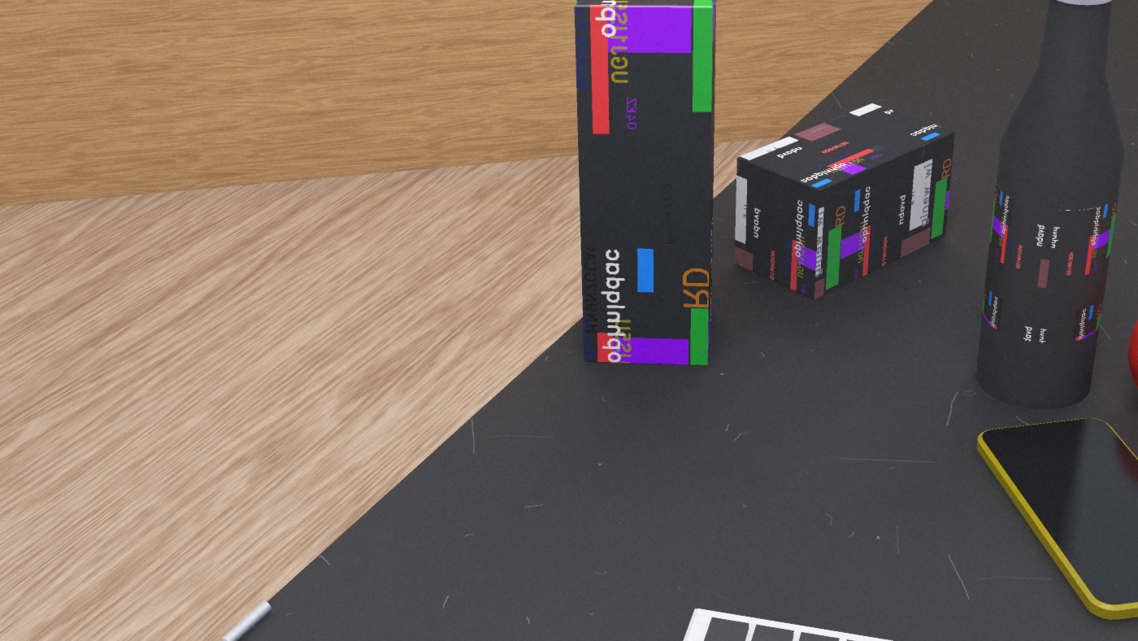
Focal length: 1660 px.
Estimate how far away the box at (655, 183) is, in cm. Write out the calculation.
Real size: about 7.0 cm
Edge pixels: (579, 183), (713, 183)
Size in pixels = 713 - 579 = 134 px
Depth = focal length * real size / size in pixels = 1660 * 7.0 / 134 = 86.7 cm
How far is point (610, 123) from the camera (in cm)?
85.0
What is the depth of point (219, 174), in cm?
325.2
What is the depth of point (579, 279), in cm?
288.1
